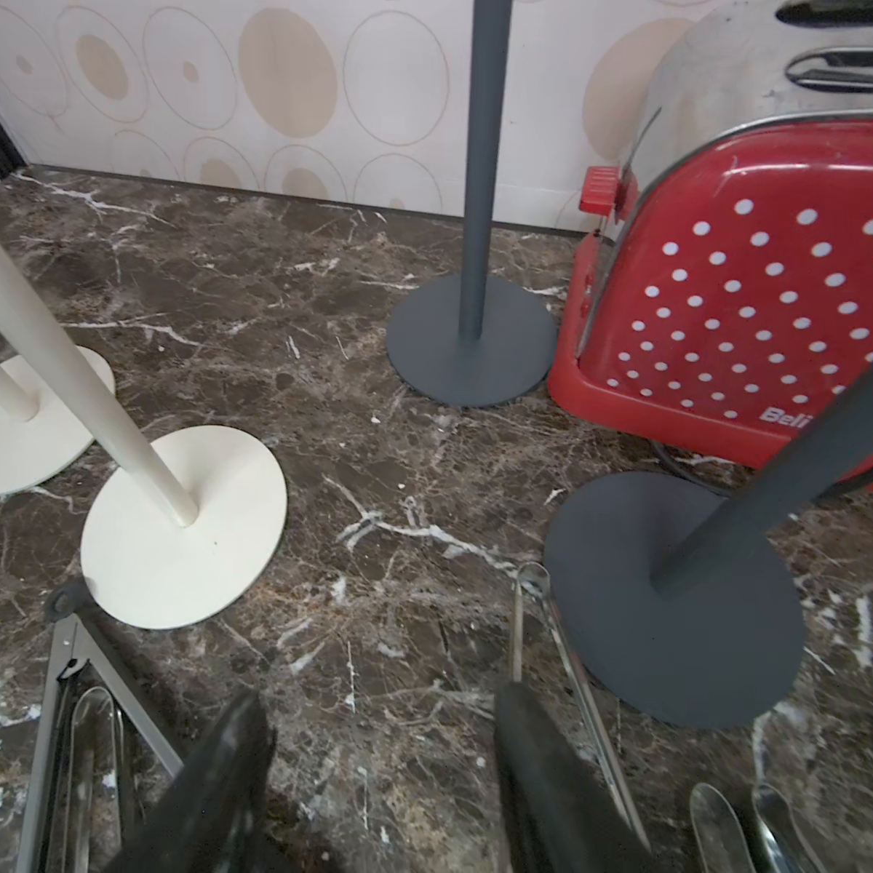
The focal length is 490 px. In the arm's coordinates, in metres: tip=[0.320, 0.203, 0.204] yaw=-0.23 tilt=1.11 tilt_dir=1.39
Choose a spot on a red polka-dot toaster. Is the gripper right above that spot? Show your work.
Red polka-dot toaster: pixel (816, 186)
Where the gripper would land: (415, 782)
Error right in the image ≈ 0.177 m
Error up in the image ≈ 0.180 m
Image right, in the arm's axes = (cos(yaw), sin(yaw)) = (cos(-0.23), sin(-0.23)) = (0.974, -0.228)
Image up, in the arm's axes = (-sin(yaw), cos(yaw)) = (0.228, 0.974)
Move = error right · image right + error up · image up = 0.177 · (0.974, -0.228) + 0.180 · (0.228, 0.974) = (0.213, 0.135) m
Target = tip + move = (0.320, 0.203) + (0.213, 0.135) = (0.533, 0.338) m
Distance to move = √(0.213² + 0.135²) = 0.252 m
Lined up (within 0.02 m)? 0.252 ≥ 0.02, so no
